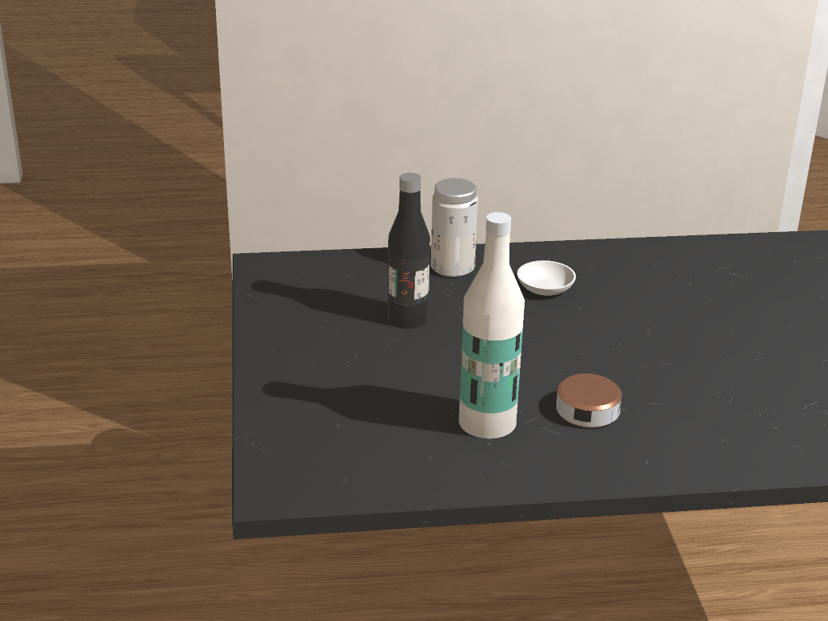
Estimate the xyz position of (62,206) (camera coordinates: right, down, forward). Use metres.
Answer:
(-0.965, -0.286, 3.647)

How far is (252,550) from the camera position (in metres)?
2.449

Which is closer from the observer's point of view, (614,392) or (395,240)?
(614,392)

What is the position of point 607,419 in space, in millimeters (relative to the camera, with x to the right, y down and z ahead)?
(254, 143, 1740)

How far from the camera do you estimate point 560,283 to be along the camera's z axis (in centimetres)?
206.5

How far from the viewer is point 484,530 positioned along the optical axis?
98.79 inches

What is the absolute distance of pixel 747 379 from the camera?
1850mm

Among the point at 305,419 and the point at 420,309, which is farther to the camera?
the point at 420,309

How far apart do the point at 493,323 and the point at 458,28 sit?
30.36 inches

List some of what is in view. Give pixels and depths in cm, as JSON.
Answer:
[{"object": "bowl", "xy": [546, 277], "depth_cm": 208.0}, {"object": "bottle", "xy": [492, 340], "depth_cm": 164.4}]

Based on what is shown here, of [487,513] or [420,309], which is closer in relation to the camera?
[487,513]

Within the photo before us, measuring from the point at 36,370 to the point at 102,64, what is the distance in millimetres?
1932

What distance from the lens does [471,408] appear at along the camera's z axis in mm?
1708

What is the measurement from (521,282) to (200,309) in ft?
4.391

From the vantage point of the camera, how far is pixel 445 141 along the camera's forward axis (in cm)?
233.0

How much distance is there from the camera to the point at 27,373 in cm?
293.7

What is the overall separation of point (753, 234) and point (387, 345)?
70.8cm

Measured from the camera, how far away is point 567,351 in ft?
6.251
